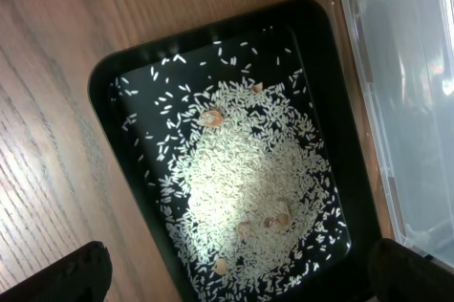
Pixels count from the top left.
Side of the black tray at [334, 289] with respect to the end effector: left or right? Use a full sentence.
In the photo, the black tray at [334, 289] is found to the right of the gripper.
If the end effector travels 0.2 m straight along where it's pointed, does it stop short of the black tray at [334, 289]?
no
